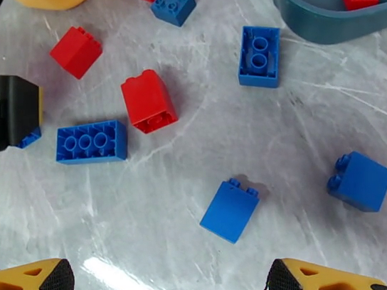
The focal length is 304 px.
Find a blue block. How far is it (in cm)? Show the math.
Location: (230, 212)
Opposite edges: (216, 235), (243, 187)
Apparent size = √((243 - 216)² + (235 - 187)²) = 55 px
True size ≈ 4.0 cm
Depth = focal length × true size / apparent size = 304 × 4.0 / 55 = 22.1 cm
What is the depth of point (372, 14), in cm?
16.6
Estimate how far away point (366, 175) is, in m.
0.173
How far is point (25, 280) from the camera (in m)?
0.070
